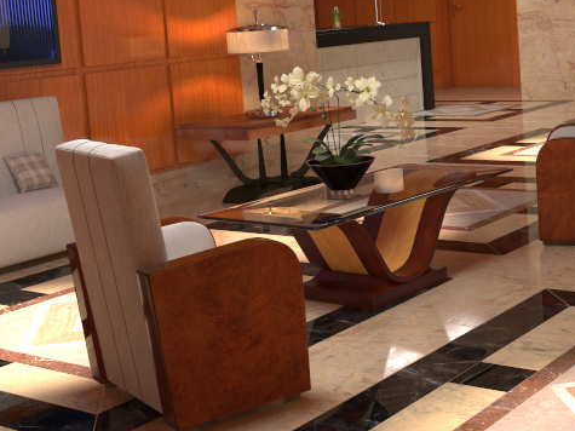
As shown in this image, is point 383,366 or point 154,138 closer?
point 383,366

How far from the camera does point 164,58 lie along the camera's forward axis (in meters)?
8.01

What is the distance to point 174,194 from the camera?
324 inches

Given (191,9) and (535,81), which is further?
(535,81)

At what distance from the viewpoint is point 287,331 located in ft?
12.4

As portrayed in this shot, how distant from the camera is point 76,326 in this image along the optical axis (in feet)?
16.7

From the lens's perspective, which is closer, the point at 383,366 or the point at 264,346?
the point at 264,346

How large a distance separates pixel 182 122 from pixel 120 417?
4.51 meters

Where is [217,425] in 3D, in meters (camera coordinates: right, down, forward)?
(-0.23, 0.70, 3.73)

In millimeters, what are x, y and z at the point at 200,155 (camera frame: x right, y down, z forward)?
(-668, -466, 8343)

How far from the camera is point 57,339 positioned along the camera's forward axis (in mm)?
4908

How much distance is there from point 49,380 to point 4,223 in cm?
200

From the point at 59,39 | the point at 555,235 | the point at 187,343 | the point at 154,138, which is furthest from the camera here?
the point at 154,138

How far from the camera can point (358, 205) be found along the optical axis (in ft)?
15.7

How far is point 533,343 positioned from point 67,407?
1.79m

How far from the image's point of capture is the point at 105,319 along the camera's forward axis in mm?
3940

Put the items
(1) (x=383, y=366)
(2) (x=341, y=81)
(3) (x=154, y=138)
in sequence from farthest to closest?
1. (2) (x=341, y=81)
2. (3) (x=154, y=138)
3. (1) (x=383, y=366)

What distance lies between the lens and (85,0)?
24.2ft

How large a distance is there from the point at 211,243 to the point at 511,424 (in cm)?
140

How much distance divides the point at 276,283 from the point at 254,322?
0.15m

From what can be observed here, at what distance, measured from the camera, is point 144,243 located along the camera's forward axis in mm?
3547

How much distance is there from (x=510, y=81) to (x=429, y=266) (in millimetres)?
11669

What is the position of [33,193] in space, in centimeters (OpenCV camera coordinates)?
(-150, -14, 652)
